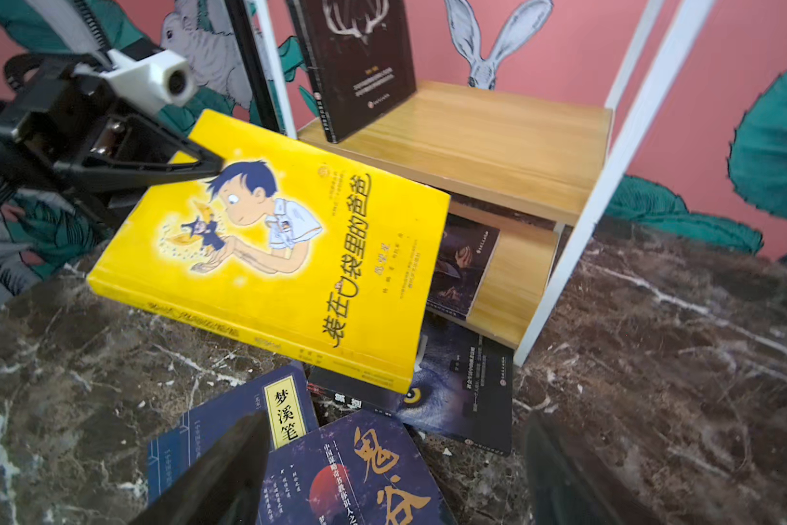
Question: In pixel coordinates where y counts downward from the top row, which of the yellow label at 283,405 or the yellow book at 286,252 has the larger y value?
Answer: the yellow label

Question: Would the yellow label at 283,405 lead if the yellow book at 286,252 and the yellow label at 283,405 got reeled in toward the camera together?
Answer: no

